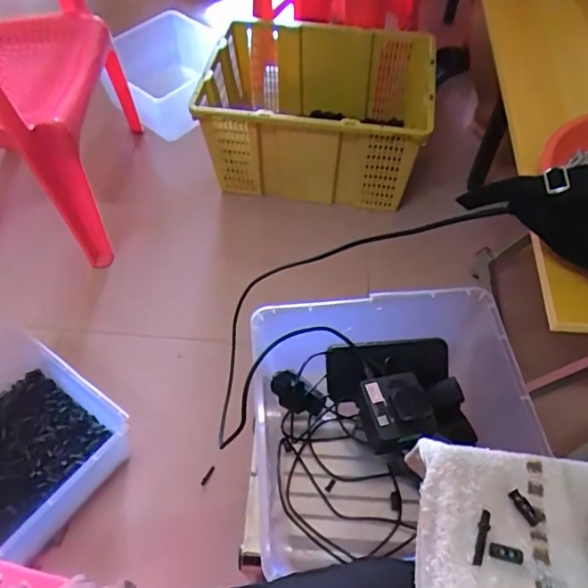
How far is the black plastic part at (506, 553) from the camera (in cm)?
33.7
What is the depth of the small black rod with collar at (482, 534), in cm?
34.2
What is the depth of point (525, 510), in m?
0.35
